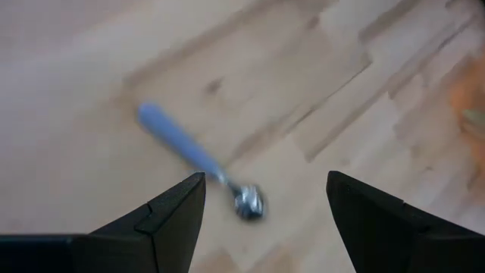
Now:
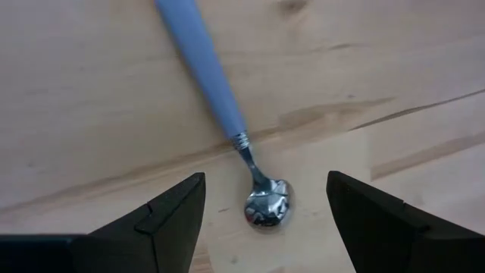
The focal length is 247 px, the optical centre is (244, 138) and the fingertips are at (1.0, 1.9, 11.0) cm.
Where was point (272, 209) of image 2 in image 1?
[253, 206]
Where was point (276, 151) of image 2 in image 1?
[240, 168]
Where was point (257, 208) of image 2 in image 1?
[243, 209]
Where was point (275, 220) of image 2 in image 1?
[258, 212]
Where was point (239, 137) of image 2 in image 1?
[212, 168]
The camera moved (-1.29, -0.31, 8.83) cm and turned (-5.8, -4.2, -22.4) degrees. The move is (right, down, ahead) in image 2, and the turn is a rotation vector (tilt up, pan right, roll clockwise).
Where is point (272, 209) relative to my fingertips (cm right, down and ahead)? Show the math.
In image 1: (253, 206)
Lens distortion: small
Corrected for the turn = (253, 206) rotated by (5.8, 4.2, 22.4) degrees = (249, 182)
Shift in y = 182 − 209 = -27 px
Pixels from centre = 182 − 138 = 44 px
Depth = (focal length × move down − pixels from centre × move ahead) ÷ shift = (247 × (-0.31) − 44 × 8.83) ÷ (-27) = (-76.57 − 388.52) ÷ (-27) = -465.09 ÷ (-27) = 17.2 cm
Right of the camera = (x − centre x) × depth ÷ focal length = (272 − 244) × 17.2 ÷ 247 = 1.9 cm
Down from the camera = (y − centre y) × depth ÷ focal length = (209 − 138) × 17.2 ÷ 247 = 4.9 cm
Offset = (right, down, depth) − fingertips = (1.9, 4.9, 17.2) − (1.0, 1.9, 11.0) = (0.9, 3.0, 6.2) cm
Between the fingers? no
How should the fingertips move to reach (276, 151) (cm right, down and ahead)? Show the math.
In image 1: (240, 168)
Lens distortion: small
Corrected for the turn = (240, 168) rotated by (5.8, 4.2, 22.4) degrees = (251, 143)
Shift in x = 251 − 276 = -25 px
Pixels from centre = 251 − 244 = 7 px
Depth = (focal length × move right − pixels from centre × move ahead) ÷ shift = (247 × (-1.29) − 7 × 8.83) ÷ (-25) = (-318.63 − 61.81) ÷ (-25) = -380.44 ÷ (-25) = 15.2 cm
Right of the camera = (x − centre x) × depth ÷ focal length = (276 − 244) × 15.2 ÷ 247 = 2.0 cm
Down from the camera = (y − centre y) × depth ÷ focal length = (151 − 138) × 15.2 ÷ 247 = 0.8 cm
Offset = (right, down, depth) − fingertips = (2.0, 0.8, 15.2) − (1.0, 1.9, 11.0) = (1.0, -1.1, 4.2) cm
Between the fingers? no
